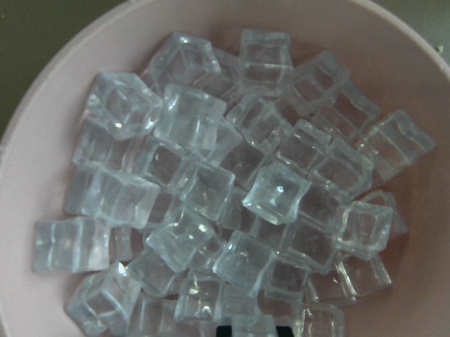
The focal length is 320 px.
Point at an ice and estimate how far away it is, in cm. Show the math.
Position in the image: (190, 116)
Opposite edges: (162, 114), (218, 130)
Apparent size = √((218 - 162)² + (130 - 114)²) = 58 px
True size ≈ 2.6 cm
Depth = focal length × true size / apparent size = 320 × 2.6 / 58 = 14.3 cm
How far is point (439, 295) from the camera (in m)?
0.151
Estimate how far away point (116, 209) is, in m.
0.143
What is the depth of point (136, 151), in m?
0.150
